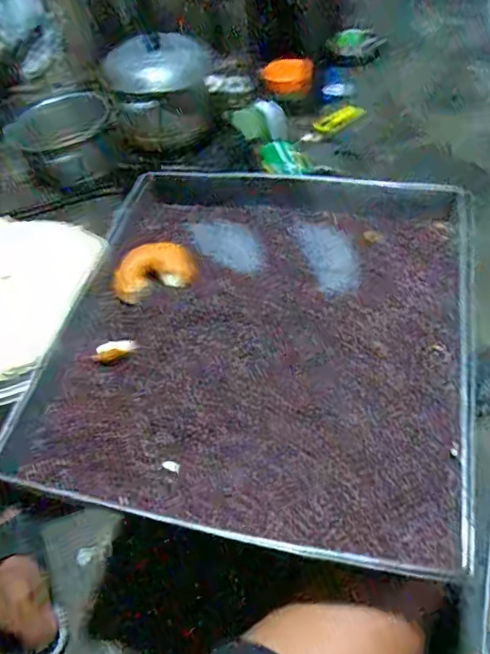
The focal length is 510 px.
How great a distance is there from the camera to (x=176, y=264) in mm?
684

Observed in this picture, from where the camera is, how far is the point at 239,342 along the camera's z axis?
0.615 metres

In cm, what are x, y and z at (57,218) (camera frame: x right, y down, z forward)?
(-28.6, -16.6, 78.1)

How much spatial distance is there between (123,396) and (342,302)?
0.921ft

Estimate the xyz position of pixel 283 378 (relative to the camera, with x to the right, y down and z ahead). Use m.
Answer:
(0.043, 0.058, 0.580)

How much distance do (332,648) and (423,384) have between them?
27.1cm

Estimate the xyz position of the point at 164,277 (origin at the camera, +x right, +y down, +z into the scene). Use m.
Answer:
(-0.105, -0.065, 0.674)

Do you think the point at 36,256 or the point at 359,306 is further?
the point at 36,256

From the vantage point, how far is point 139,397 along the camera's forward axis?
59.4cm

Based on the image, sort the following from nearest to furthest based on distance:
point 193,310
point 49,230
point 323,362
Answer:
point 323,362, point 193,310, point 49,230

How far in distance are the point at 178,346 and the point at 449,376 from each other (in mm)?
309

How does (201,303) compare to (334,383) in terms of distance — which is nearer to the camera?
(334,383)

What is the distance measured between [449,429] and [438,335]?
0.385 feet

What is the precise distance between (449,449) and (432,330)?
14.8 cm

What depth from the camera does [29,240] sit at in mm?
799

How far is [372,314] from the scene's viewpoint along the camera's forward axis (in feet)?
1.986

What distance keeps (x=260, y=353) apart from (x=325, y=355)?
0.246 ft

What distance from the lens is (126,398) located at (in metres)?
0.591

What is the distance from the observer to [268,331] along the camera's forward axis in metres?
0.614

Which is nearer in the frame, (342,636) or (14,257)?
(342,636)

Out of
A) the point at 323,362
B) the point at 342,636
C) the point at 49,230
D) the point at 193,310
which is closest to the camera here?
the point at 342,636

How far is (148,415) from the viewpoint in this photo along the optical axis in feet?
1.909

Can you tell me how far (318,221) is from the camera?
70.6 cm
